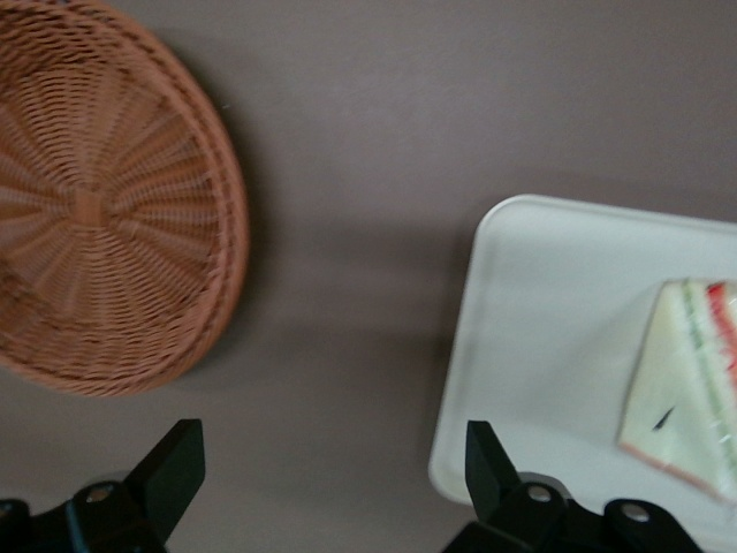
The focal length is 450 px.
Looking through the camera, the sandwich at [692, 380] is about 0.33 m away.
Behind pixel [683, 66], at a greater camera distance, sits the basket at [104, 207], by 0.07 m.
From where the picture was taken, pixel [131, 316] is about 0.38 m away.
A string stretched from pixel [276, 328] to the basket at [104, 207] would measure 0.17 m.
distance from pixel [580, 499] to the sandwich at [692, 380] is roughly 0.14 m
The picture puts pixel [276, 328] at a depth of 0.38 m.
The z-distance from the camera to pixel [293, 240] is 0.36 m.
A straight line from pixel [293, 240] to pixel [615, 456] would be 0.32 m long.
